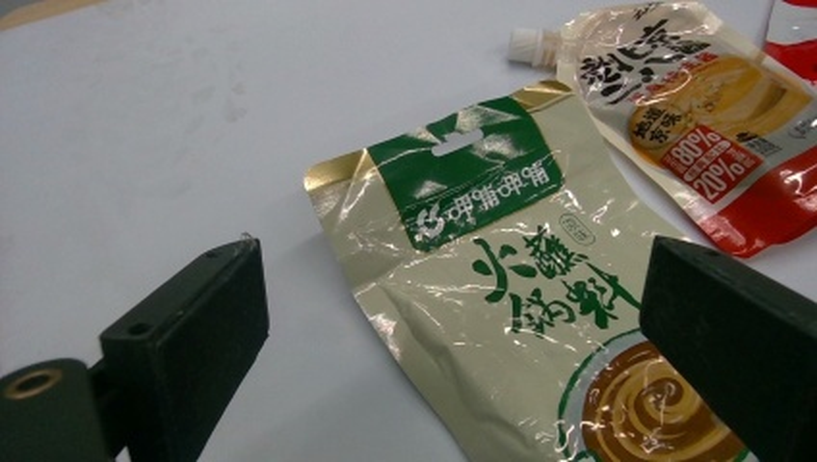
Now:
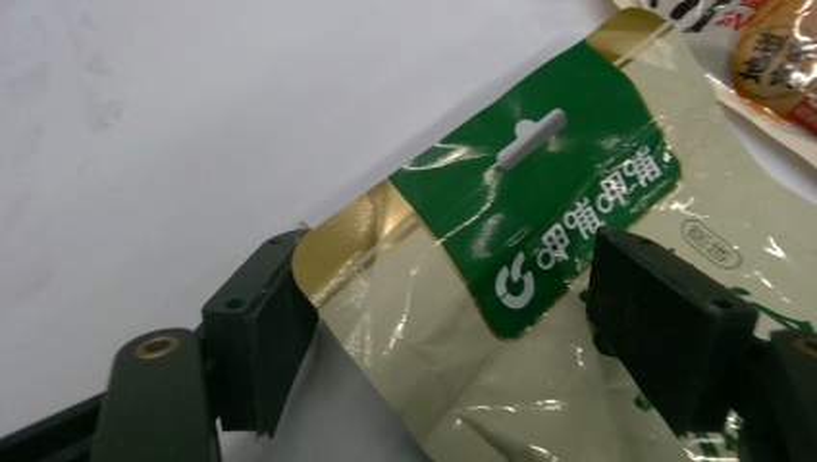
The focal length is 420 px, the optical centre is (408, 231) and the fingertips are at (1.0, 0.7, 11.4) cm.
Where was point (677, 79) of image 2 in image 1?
[572, 125]
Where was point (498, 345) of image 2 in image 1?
[413, 252]
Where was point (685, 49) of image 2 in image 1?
[584, 109]
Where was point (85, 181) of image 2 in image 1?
[217, 146]
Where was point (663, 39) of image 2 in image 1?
[566, 101]
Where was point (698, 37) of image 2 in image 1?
[613, 107]
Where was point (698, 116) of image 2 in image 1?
[585, 150]
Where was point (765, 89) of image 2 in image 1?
[647, 142]
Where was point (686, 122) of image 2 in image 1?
[576, 152]
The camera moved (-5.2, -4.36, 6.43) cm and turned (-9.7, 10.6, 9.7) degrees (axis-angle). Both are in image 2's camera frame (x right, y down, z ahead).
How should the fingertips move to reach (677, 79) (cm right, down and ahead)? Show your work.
In image 1: (572, 125)
Lens distortion: small
With the camera's turn undone = (572, 125) rotated by (9.7, -10.6, -9.7) degrees = (469, 32)
Disparity in x = 469 − 677 = -208 px
Pixels from centre = 469 − 408 = 61 px
Depth = (focal length × move right − pixels from centre × move ahead) / disparity = (420 × (-5.2) − 61 × 6.43) / (-208) = (-2184 − 392.23) / (-208) = -2576.23 / (-208) = 12.4 cm
Right of the camera = (x − centre x) × depth / focal length = (677 − 408) × 12.4 / 420 = 7.9 cm
Down from the camera = (y − centre y) × depth / focal length = (79 − 231) × 12.4 / 420 = -4.5 cm
Offset = (right, down, depth) − fingertips = (7.9, -4.5, 12.4) − (1.0, 0.7, 11.4) = (6.9, -5.2, 1.0) cm
If I closed now, would that point be between the fingertips? no
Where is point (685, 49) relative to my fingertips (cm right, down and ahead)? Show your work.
In image 1: (584, 109)
Lens distortion: small
With the camera's turn undone = (584, 109) rotated by (9.7, -10.6, -9.7) degrees = (479, 14)
Disparity in x = 479 − 685 = -206 px
Pixels from centre = 479 − 408 = 71 px
Depth = (focal length × move right − pixels from centre × move ahead) / disparity = (420 × (-5.2) − 71 × 6.43) / (-206) = (-2184 − 456.53) / (-206) = -2640.53 / (-206) = 12.8 cm
Right of the camera = (x − centre x) × depth / focal length = (685 − 408) × 12.8 / 420 = 8.4 cm
Down from the camera = (y − centre y) × depth / focal length = (49 − 231) × 12.8 / 420 = -5.5 cm
Offset = (right, down, depth) − fingertips = (8.4, -5.5, 12.8) − (1.0, 0.7, 11.4) = (7.4, -6.2, 1.4) cm
If I closed now, would that point be between the fingertips? no
